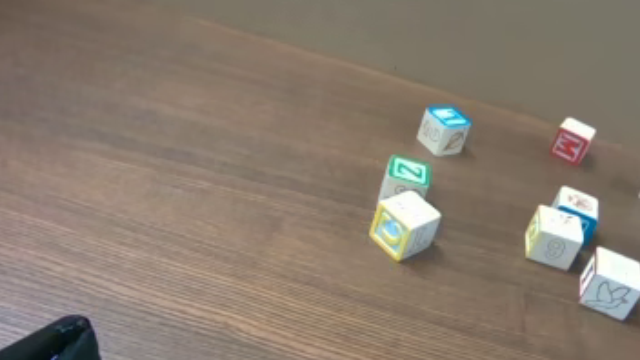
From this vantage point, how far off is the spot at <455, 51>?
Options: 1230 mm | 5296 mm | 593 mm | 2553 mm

593 mm

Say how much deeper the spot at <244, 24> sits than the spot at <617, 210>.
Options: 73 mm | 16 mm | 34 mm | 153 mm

153 mm

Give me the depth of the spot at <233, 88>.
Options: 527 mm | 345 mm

527 mm

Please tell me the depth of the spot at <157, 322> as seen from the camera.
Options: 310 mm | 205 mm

310 mm

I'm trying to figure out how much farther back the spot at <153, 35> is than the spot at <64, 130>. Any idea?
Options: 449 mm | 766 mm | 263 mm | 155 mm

155 mm

